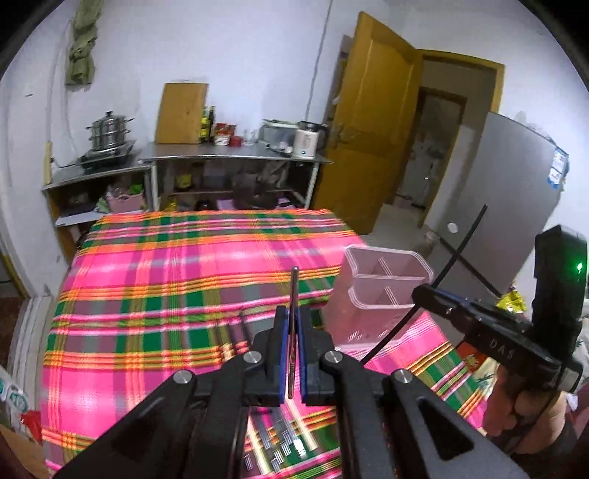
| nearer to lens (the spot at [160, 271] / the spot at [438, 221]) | spot at [160, 271] |
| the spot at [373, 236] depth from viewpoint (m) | 2.2 |
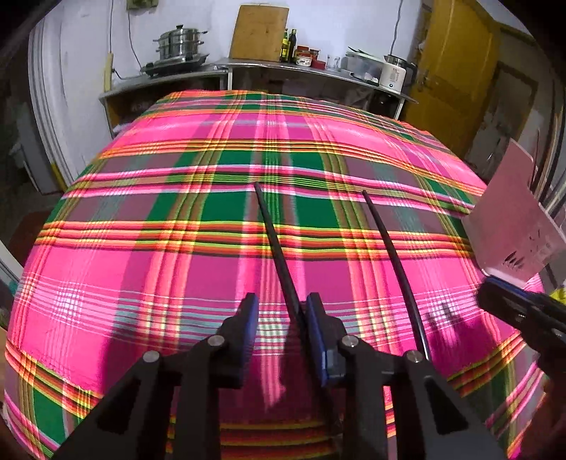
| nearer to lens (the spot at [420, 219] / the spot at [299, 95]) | spot at [420, 219] |
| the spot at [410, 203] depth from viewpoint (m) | 0.2 |
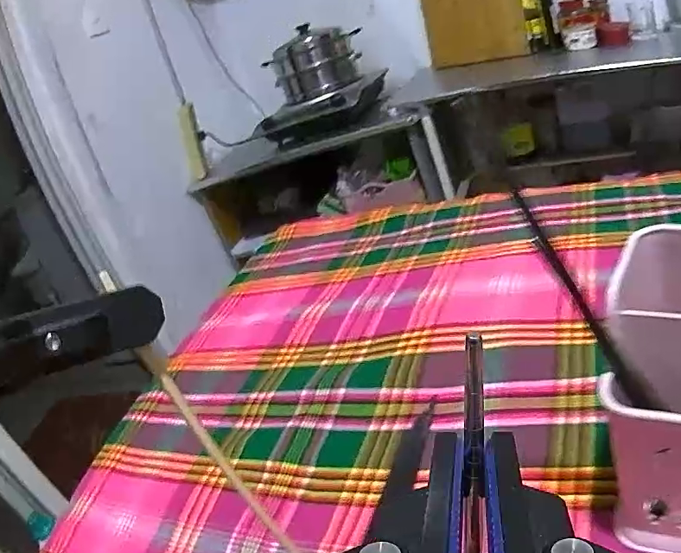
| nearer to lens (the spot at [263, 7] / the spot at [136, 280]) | spot at [136, 280] |
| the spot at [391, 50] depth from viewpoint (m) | 1.6 |
